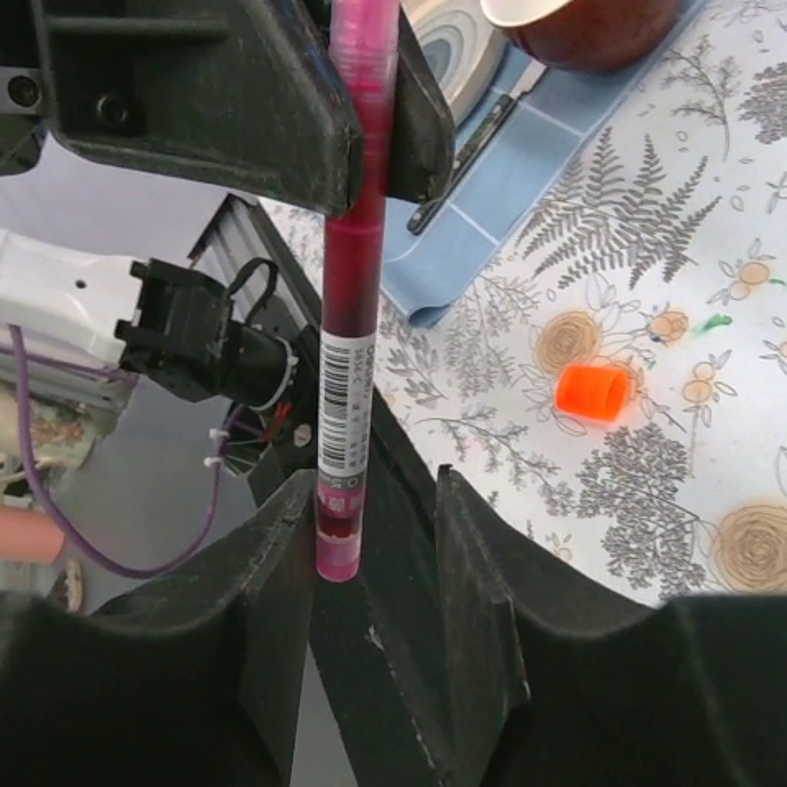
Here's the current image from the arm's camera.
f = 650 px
**Question:** What side-to-side motion aligns the claw with the orange cap at column 592, row 392?
**Answer:** Probably 106 millimetres right.

**Question:** After going 200 millimetres forward, am I still short of the orange cap at column 592, row 392?
**Answer:** no

**Question:** What's the approach distance from the fingertips to the pink pen at column 363, row 48?
**Answer:** Estimated 14 millimetres.

